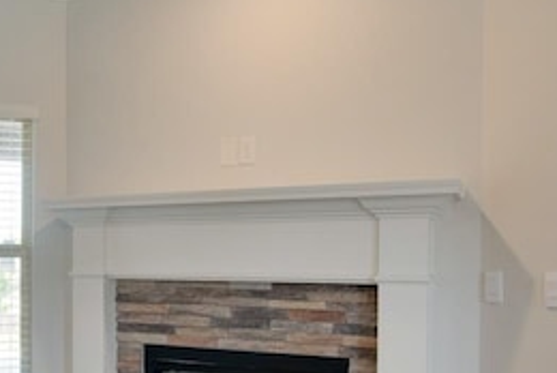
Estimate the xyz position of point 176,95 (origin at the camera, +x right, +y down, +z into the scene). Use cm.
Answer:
(-50, -42, 306)

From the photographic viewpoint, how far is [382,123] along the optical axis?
2741 mm

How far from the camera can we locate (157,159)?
120 inches

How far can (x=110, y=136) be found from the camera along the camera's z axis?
314 centimetres

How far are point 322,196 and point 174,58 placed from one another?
111cm

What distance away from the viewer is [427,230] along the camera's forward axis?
8.08ft

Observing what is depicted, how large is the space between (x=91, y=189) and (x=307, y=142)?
112 centimetres

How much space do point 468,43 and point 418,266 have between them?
2.93 ft

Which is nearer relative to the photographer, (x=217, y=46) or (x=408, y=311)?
(x=408, y=311)

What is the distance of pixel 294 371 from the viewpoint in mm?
2724

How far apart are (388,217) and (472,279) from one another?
0.42 metres

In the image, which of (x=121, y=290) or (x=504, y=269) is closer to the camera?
(x=504, y=269)

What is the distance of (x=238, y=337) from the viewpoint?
2.78 m

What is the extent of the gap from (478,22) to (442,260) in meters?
0.92

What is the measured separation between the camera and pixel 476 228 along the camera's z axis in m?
2.59

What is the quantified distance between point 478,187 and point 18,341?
7.40ft

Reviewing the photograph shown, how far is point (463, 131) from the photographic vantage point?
2.65m

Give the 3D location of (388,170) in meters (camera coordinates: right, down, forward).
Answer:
(0.43, -0.05, 2.70)

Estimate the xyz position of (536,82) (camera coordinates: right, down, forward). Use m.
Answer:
(0.88, -0.34, 2.44)

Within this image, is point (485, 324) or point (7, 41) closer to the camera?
point (485, 324)

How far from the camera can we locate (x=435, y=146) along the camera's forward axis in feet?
8.77
